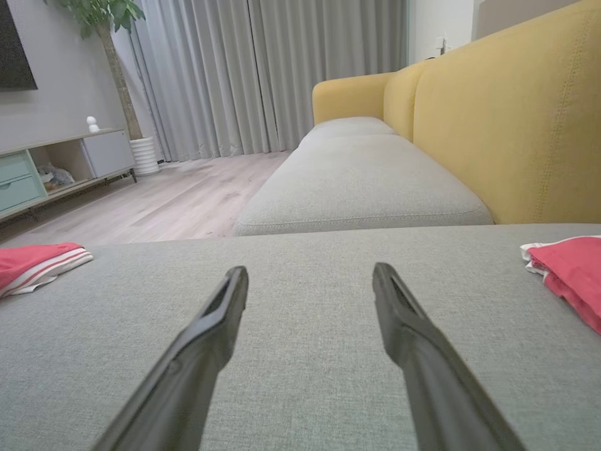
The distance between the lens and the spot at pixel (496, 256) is 34 cm.
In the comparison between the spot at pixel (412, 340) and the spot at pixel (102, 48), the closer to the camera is the spot at pixel (412, 340).
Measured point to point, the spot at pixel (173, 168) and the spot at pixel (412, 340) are 380 cm apart.
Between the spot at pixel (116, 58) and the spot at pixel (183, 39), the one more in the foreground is the spot at pixel (116, 58).
